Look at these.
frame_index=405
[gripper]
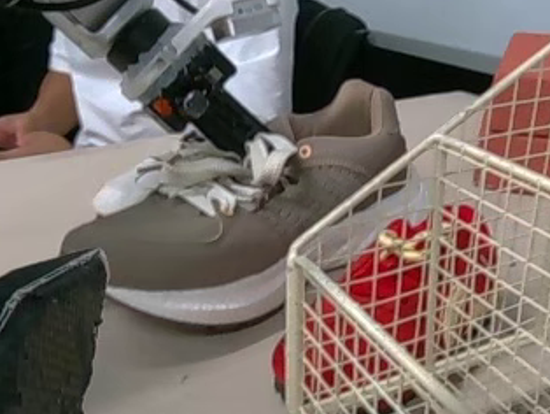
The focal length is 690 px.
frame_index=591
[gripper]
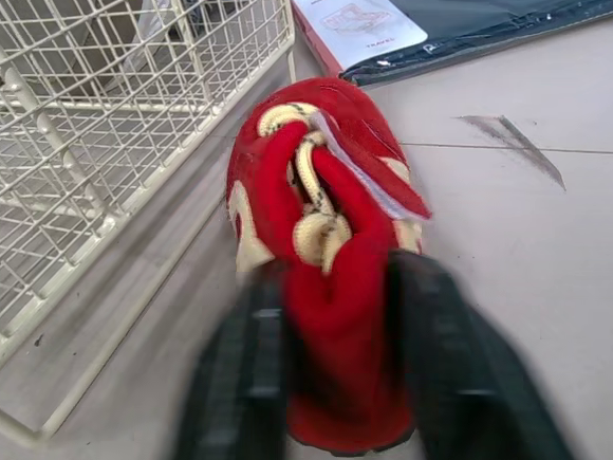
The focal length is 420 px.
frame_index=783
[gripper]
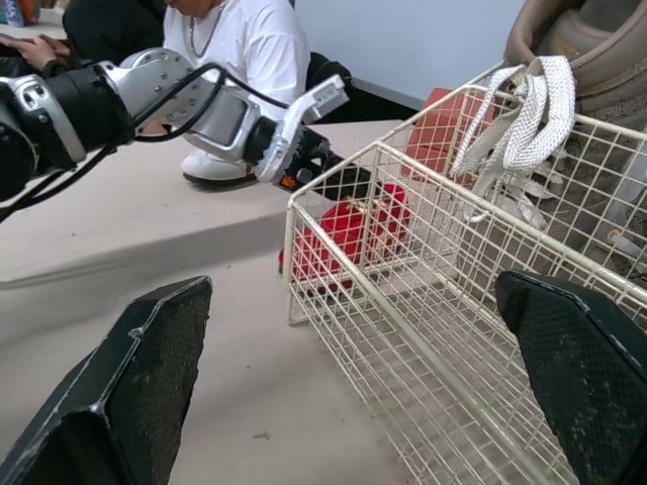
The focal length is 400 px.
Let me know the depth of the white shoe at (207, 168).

Depth: 0.490m.

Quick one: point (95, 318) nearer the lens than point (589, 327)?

no

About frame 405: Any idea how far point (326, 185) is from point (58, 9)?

Around 0.182m.

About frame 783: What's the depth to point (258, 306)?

Looks like 0.330m.

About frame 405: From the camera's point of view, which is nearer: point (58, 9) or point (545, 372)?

The closer one is point (545, 372).

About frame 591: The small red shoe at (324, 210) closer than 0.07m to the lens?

no

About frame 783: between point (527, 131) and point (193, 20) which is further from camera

My answer is point (193, 20).

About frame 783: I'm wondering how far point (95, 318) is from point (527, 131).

They're about 0.318m apart.

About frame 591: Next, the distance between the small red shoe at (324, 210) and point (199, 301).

~0.085m

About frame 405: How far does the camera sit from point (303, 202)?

I'd estimate 0.395m.

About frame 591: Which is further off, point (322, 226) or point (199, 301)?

Point (199, 301) sits farther back.

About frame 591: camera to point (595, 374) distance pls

Depth: 0.118m.

